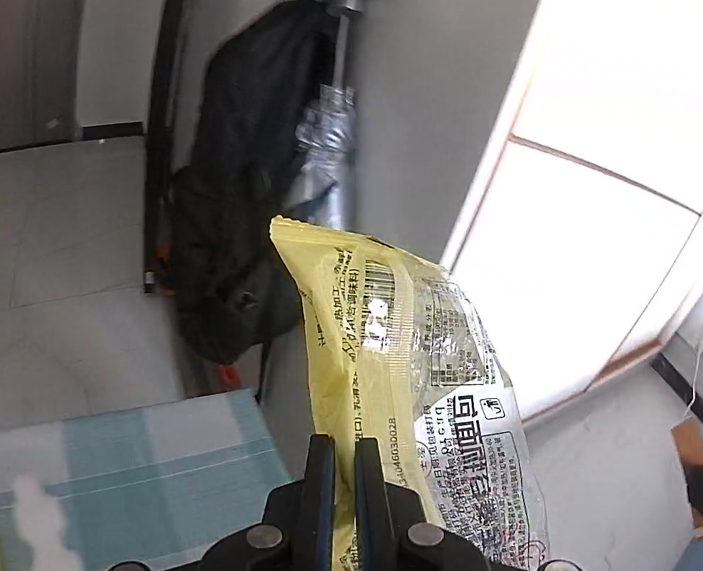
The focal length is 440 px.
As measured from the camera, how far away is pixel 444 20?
0.330 m

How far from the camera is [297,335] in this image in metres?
0.634

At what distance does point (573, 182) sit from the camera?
413 millimetres

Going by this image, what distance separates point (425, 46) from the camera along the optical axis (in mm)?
355

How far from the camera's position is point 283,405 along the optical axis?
2.344 ft

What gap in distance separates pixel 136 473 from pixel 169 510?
0.134ft

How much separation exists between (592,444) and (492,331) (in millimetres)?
830

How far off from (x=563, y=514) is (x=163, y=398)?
94.0cm

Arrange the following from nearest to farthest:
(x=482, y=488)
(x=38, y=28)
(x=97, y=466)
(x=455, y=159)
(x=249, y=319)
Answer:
(x=482, y=488) < (x=97, y=466) < (x=455, y=159) < (x=249, y=319) < (x=38, y=28)

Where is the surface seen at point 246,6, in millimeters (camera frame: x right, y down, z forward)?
(-173, -490, 631)

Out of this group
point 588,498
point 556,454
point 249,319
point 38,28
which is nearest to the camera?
point 249,319

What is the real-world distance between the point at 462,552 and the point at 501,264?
0.398 metres

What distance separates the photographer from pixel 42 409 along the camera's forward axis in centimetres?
71.5

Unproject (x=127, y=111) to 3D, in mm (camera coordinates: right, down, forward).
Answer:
(-1184, -979, 2016)

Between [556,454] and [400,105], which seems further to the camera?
[556,454]

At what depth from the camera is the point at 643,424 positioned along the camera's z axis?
1.192 metres

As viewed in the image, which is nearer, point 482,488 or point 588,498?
point 482,488

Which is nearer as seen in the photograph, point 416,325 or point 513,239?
point 416,325

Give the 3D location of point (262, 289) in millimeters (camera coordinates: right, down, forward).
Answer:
(-101, 4, 498)

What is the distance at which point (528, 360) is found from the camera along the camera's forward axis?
0.647 meters

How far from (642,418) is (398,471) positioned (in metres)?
1.525

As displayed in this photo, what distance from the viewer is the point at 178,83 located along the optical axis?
872 millimetres

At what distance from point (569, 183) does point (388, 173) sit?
7.46 inches
